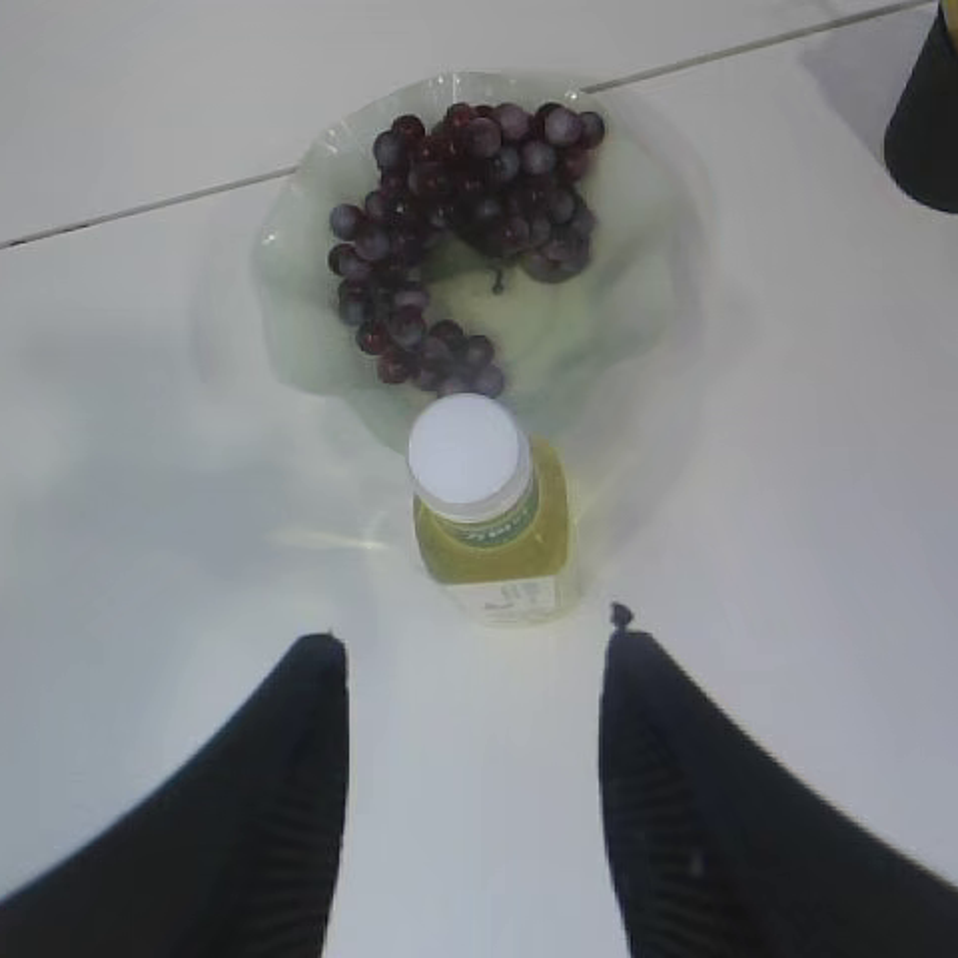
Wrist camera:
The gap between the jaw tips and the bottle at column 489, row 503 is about 19.7 centimeters.
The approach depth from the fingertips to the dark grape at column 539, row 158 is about 41.7 centimeters.
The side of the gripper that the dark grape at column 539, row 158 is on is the right.
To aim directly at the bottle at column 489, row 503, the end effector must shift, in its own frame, down.
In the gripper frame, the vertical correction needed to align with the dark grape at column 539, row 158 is 3.0 centimeters up.
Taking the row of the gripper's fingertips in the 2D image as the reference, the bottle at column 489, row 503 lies above it.
